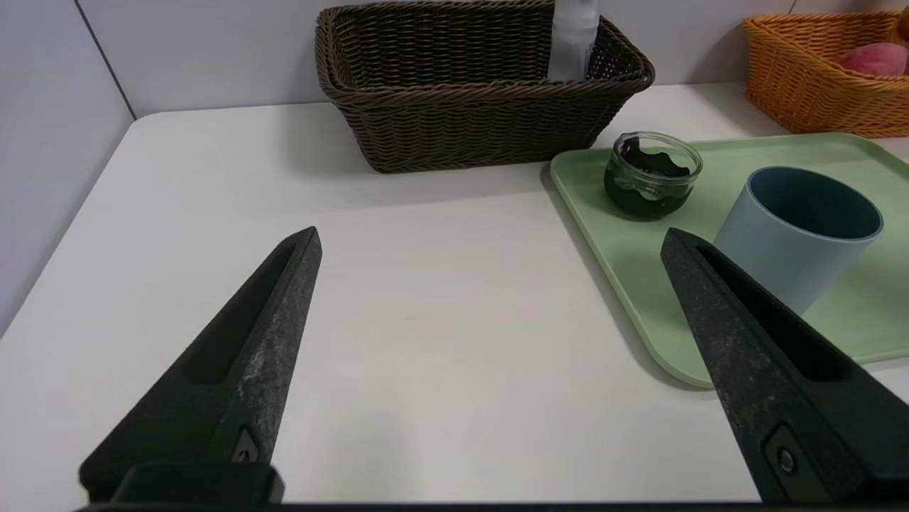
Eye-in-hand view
Does the jar at (661, 182) stretch wider than 20 centimetres? Return a boolean. false
